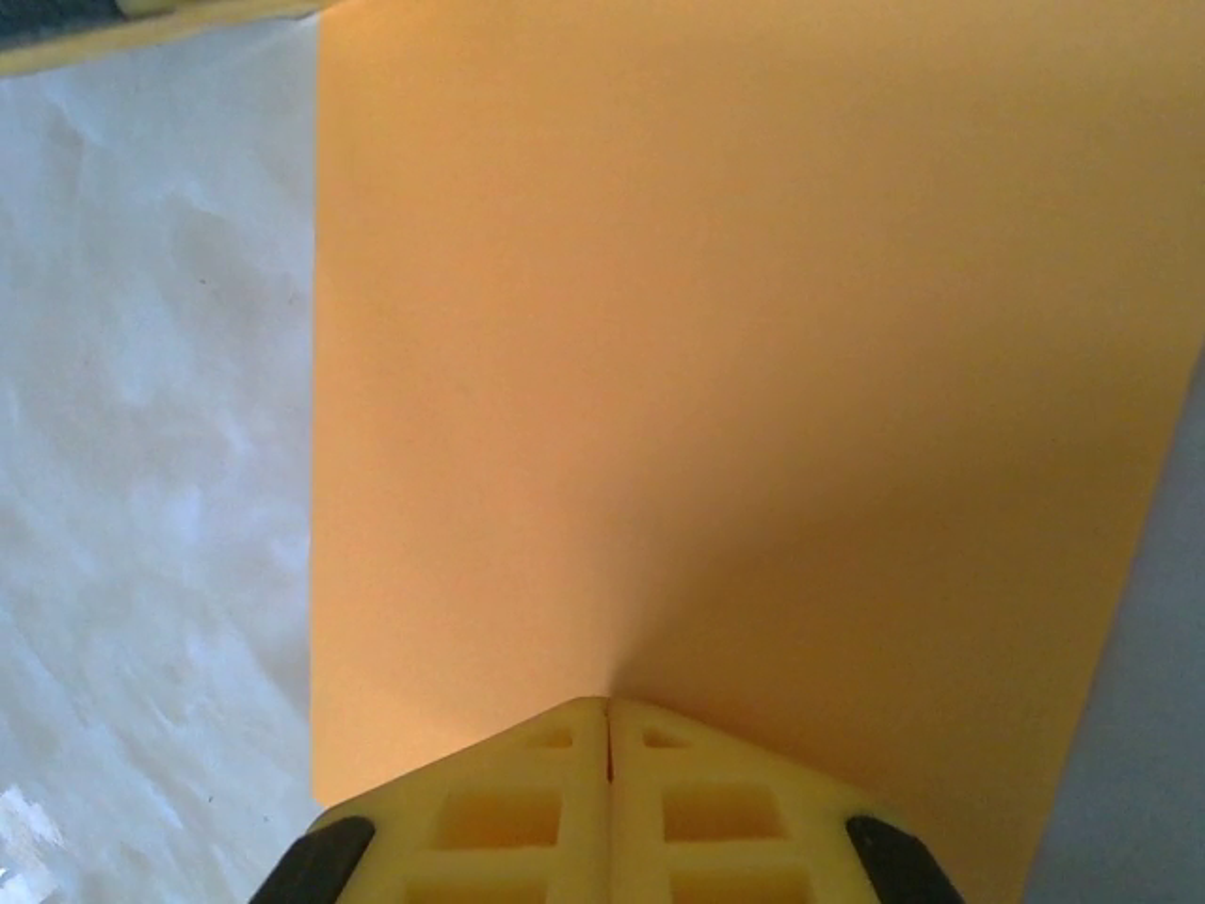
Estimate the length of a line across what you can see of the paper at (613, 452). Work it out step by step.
Physical size ≈ 10.1 cm
Endpoints: (315, 452), (1164, 452)
Apparent size = 1164 − 315 = 849 px
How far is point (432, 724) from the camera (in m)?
0.109
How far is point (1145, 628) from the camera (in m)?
0.064
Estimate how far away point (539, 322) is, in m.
0.087
